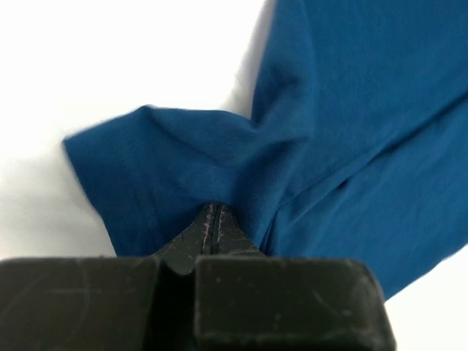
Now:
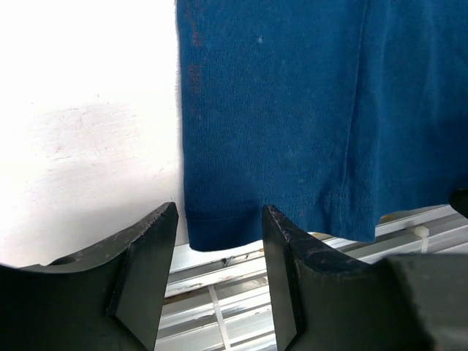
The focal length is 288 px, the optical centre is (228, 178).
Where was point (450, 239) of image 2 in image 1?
out of view
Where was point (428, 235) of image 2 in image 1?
out of view
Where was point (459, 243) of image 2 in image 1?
out of view
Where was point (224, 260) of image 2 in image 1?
out of view
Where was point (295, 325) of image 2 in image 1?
on the gripper
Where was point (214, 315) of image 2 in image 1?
out of view
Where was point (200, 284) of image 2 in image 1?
out of view
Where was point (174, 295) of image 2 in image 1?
out of view
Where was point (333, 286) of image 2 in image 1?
on the gripper
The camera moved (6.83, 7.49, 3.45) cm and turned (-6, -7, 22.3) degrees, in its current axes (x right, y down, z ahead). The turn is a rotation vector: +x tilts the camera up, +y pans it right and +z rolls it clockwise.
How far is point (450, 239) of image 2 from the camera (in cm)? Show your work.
In image 1: out of view, so can't triangulate
Depth ≈ 22.7 cm
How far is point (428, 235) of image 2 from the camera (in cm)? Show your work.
In image 1: out of view, so can't triangulate
Depth ≈ 22.0 cm
